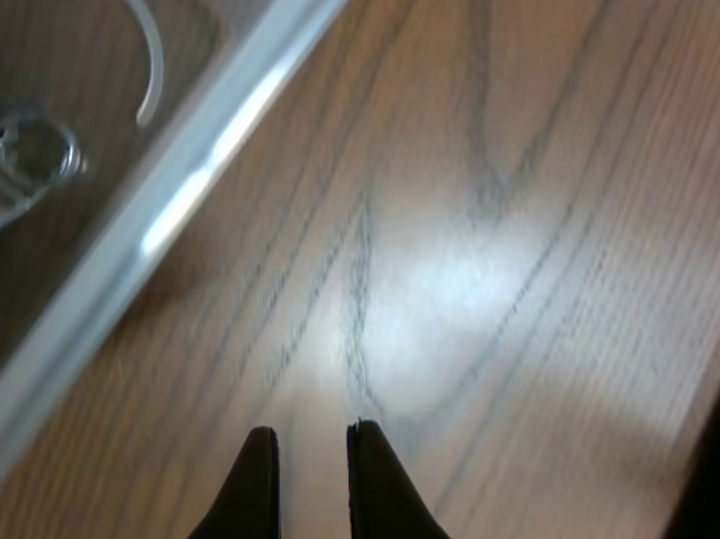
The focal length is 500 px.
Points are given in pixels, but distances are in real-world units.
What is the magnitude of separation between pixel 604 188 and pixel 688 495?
0.160m

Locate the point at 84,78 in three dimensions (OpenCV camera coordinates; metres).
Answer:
(-0.075, -0.052, 0.131)

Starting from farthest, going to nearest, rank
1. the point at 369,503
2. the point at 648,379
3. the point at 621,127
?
1. the point at 648,379
2. the point at 621,127
3. the point at 369,503

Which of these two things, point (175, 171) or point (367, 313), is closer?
point (175, 171)

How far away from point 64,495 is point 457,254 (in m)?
0.149

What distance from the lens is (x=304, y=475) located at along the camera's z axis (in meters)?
0.172

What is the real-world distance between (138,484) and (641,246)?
0.209 metres

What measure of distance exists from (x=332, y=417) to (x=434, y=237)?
72 mm

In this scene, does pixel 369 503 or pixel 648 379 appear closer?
pixel 369 503

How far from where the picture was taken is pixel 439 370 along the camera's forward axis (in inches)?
7.25

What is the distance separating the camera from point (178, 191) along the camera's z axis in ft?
0.471

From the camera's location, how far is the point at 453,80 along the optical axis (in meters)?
0.168

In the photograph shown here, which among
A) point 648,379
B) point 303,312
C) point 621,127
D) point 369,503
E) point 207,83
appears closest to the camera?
point 369,503

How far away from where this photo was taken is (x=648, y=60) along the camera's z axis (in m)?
0.195

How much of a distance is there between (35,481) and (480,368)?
0.152 metres

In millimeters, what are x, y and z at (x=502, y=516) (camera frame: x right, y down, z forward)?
(58, 102, 206)

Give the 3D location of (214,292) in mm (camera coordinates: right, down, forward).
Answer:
(-45, 7, 152)

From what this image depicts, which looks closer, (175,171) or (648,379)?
(175,171)

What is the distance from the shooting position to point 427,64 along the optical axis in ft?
0.538

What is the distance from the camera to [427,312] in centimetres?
17.9

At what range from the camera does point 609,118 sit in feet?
0.632

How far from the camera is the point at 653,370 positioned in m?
0.222

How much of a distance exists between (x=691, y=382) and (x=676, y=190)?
9.0cm
